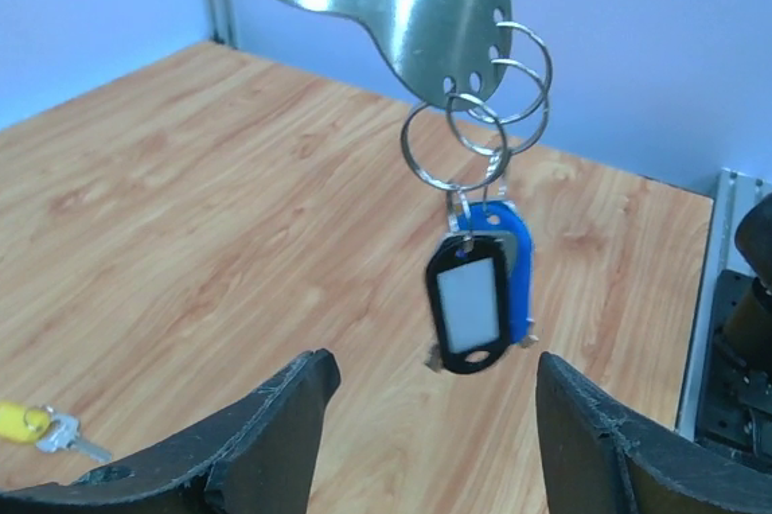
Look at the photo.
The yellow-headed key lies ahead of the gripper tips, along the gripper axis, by 8.5cm.
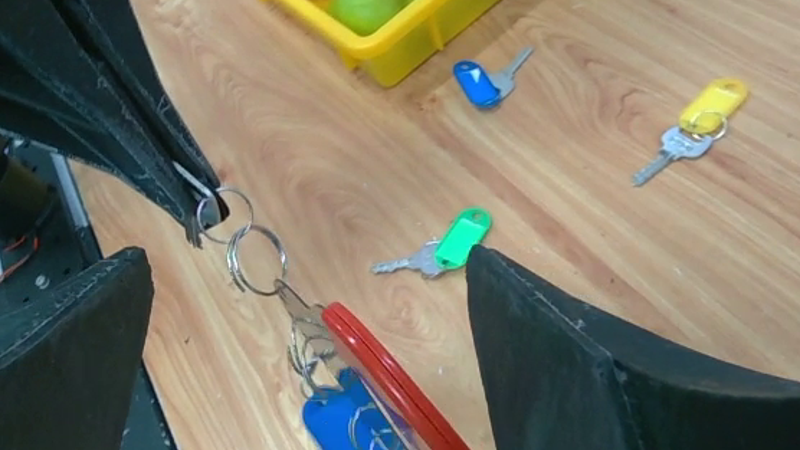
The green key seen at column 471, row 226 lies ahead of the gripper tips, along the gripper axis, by 15.0cm.
